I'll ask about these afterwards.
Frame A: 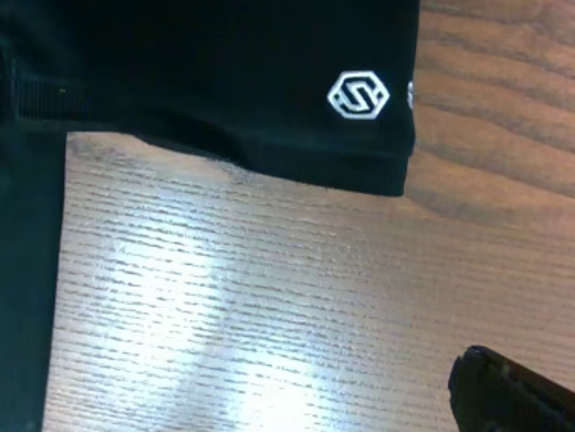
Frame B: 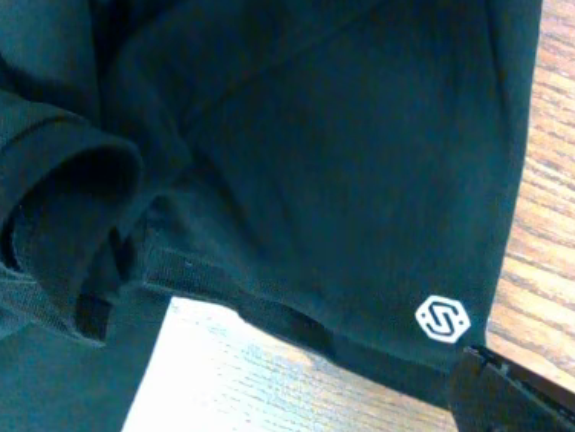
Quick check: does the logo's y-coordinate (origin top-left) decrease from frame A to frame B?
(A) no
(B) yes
(A) no
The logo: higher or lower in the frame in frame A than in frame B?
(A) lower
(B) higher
(B) higher
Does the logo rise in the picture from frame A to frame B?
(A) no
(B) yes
(A) no
